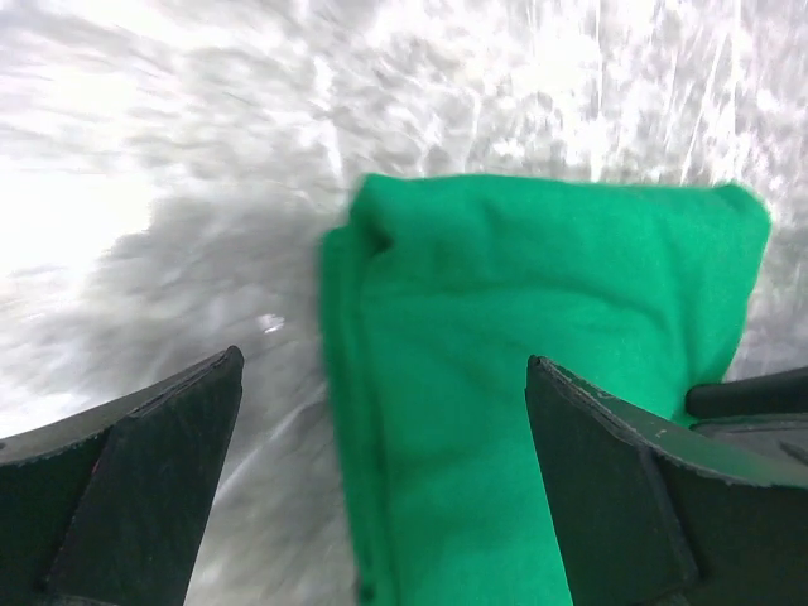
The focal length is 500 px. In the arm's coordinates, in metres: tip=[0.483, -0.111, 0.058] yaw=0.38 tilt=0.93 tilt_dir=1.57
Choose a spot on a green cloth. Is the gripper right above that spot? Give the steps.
Green cloth: pixel (458, 277)
Going straight down, the gripper lands at: (344, 350)
Offset right in the picture ≈ 0.038 m
Offset up in the picture ≈ 0.027 m
Picture right, in the arm's axes = (cos(yaw), sin(yaw)) = (cos(0.38), sin(0.38)) = (0.929, 0.371)
Picture up, in the arm's axes = (-sin(yaw), cos(yaw)) = (-0.371, 0.929)
Move = offset right · picture right + offset up · picture up = 0.038 · (0.929, 0.371) + 0.027 · (-0.371, 0.929) = (0.025, 0.039) m
Target = tip + move = (0.483, -0.111) + (0.025, 0.039) = (0.508, -0.072) m
Length of the move = √(0.025² + 0.039²) = 0.046 m
Lined up (within 0.02 m)? 0.046 ≥ 0.02, so no
